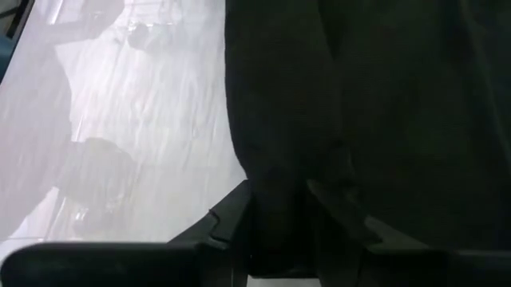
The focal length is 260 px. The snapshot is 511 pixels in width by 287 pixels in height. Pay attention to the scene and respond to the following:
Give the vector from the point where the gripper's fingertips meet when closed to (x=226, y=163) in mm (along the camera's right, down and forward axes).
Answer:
(-25, -9, 16)

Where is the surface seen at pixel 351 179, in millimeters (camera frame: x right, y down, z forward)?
(42, 15, 113)

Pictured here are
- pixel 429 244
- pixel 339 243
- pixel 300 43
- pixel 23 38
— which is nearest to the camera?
pixel 339 243

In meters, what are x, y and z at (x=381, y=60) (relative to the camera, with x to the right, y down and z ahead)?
(0.064, -0.043, 0.131)

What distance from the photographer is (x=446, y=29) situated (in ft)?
0.420

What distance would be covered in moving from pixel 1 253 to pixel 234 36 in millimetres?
169

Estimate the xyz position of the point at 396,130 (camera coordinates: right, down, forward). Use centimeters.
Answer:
(6.5, -0.6, 12.0)

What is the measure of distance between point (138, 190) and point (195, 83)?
64mm

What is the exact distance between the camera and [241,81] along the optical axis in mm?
130

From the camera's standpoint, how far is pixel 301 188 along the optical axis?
0.107 m

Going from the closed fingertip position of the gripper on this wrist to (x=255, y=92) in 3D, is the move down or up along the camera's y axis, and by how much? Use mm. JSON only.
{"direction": "up", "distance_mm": 44}

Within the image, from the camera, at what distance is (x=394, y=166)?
11.5cm

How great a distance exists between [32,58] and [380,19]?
225 millimetres

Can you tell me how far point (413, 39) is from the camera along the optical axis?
0.131m

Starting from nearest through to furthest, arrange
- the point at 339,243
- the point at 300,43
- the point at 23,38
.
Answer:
the point at 339,243 < the point at 300,43 < the point at 23,38

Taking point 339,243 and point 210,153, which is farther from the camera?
point 210,153

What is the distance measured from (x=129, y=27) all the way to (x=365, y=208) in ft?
0.573

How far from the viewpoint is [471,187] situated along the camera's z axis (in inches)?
4.23

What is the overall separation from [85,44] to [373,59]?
17.9 cm

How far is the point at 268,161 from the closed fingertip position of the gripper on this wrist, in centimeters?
1.3

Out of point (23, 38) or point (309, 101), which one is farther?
point (23, 38)

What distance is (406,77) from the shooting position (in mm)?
126

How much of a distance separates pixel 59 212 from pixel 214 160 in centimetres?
9.0

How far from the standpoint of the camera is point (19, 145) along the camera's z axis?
0.508 ft

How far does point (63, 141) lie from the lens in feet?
0.490

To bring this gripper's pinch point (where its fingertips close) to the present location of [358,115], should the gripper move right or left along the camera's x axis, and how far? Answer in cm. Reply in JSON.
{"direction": "right", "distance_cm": 3.9}

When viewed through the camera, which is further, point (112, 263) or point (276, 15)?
point (276, 15)
